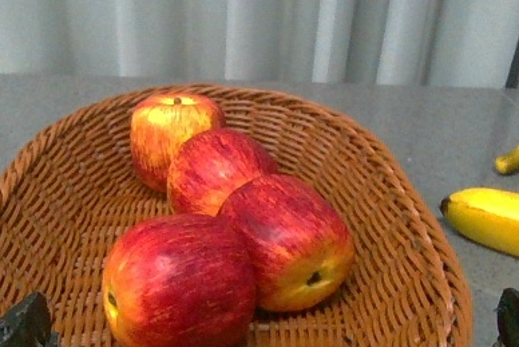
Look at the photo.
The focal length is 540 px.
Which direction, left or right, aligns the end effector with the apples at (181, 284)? left
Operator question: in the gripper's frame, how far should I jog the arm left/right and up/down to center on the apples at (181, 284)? left 0.9 inches, down 3.2 inches
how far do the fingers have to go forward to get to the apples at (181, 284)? 3.9 inches
